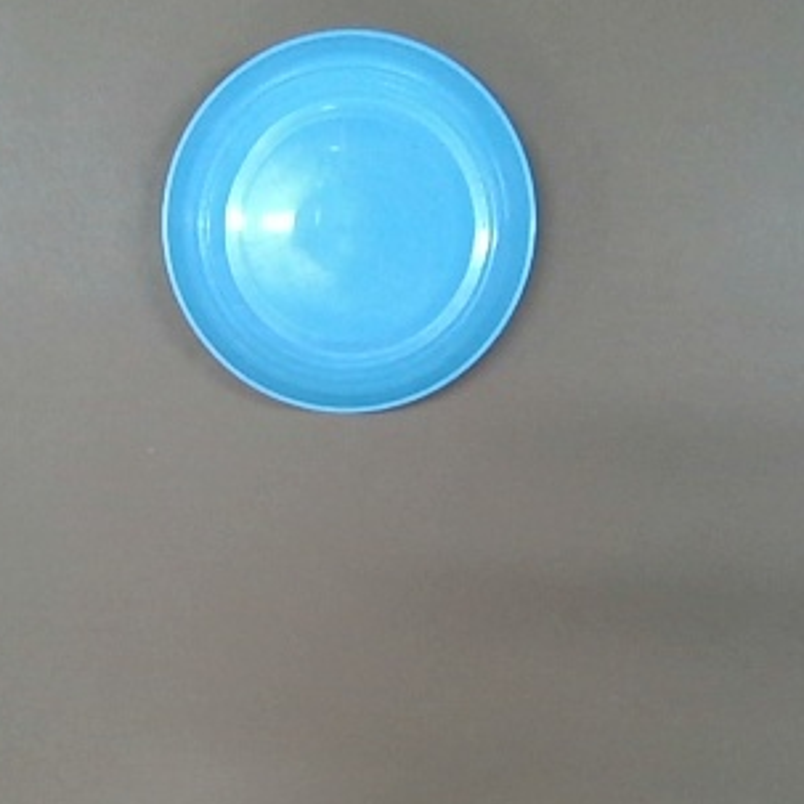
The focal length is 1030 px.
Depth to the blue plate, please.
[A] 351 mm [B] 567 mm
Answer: [B]
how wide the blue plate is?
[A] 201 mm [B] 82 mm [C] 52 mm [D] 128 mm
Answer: [A]
